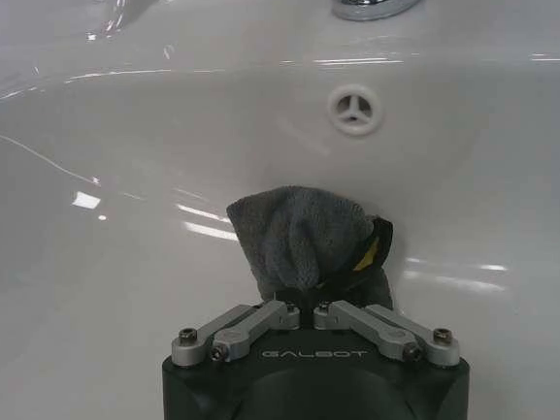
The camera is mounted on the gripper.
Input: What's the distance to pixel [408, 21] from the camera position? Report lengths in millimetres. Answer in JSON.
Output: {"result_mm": 185}
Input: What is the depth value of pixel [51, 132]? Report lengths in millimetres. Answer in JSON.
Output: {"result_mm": 262}
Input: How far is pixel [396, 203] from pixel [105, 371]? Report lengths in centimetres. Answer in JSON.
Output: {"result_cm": 21.8}
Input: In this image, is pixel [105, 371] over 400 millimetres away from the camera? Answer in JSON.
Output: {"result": false}
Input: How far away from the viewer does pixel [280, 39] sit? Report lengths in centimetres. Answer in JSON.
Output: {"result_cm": 20.8}
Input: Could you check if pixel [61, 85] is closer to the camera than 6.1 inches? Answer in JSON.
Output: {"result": false}
